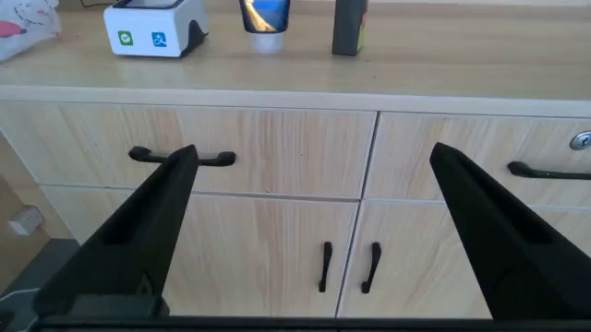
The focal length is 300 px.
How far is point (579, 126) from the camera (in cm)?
29.3
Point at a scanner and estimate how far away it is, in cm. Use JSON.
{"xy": [152, 28], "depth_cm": 35.1}
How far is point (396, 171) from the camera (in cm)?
34.8
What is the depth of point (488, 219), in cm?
8.4
